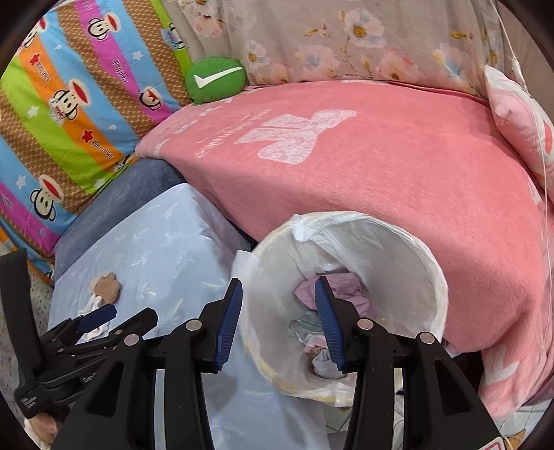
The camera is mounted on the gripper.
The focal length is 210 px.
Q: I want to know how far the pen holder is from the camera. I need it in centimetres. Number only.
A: not found
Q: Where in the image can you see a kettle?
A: no kettle in this image
Q: What depth would a depth sensor at the camera report for the green cushion? I need it in centimetres. Number only.
A: 92.6
